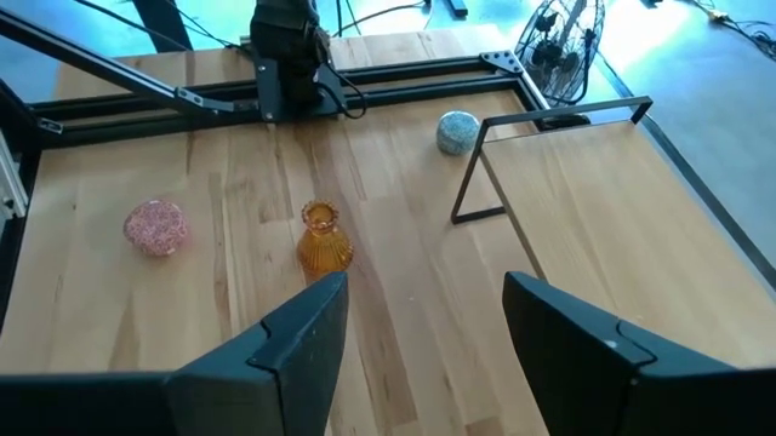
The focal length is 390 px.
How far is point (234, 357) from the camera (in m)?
0.061
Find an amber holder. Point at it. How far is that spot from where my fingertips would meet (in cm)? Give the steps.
Where the fingertips would meet: pixel (433, 285), depth ≈ 10.9 cm
Amber holder: pixel (321, 237), depth ≈ 44.4 cm
Ahead = object depth - fingertip depth = 44.4 - 10.9 = 33.5 cm
Right of the fingertips ≈ -9.4 cm
Down from the fingertips ≈ 0.4 cm
Straight-line distance = √(ahead² + right² + down²) = √(33.5² + (-9.4)² + 0.4²) = 34.8 cm
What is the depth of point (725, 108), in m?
2.021
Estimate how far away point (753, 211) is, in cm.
167.5
